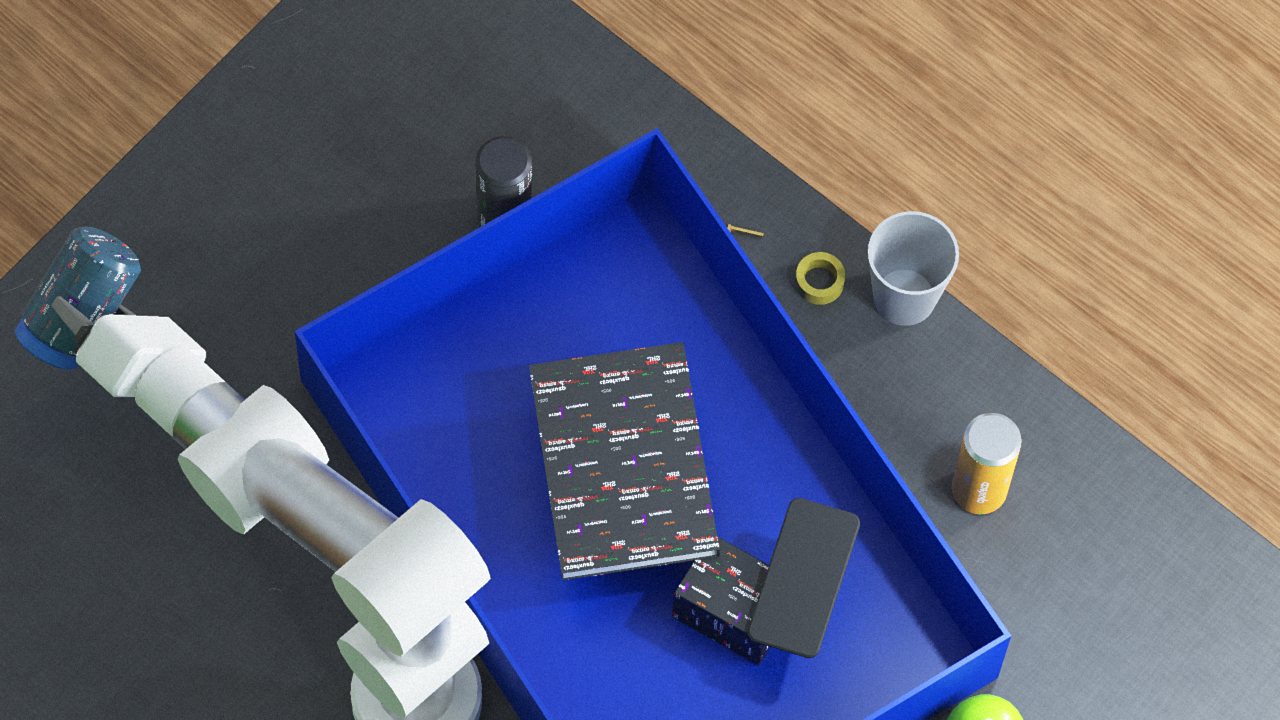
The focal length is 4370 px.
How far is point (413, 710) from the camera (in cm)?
396.8
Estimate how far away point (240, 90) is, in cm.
429.2
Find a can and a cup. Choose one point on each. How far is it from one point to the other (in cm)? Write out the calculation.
Can: at (986, 463), depth ≈ 401.9 cm
Cup: at (910, 265), depth ≈ 422.3 cm
Difference across the image ≈ 19.5 cm
Depth difference = 422.3 - 401.9 = 20.4 cm
Distance = sqrt(difference across the image^2 + depth difference^2) = sqrt(19.5^2 + 20.4^2) = 28.2 cm
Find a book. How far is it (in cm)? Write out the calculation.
Location: (623, 461)
Opposite edges: (546, 472), (701, 448)
Apparent size = sqrt((701 - 546)^2 + (472 - 448)^2) = 157 px
Real size ≈ 14.6 cm
Depth = focal length * real size / apparent size = 4370 * 14.6 / 157 = 406.4 cm
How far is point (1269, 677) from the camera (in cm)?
408.4
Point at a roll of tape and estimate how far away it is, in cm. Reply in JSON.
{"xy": [816, 293], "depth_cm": 420.3}
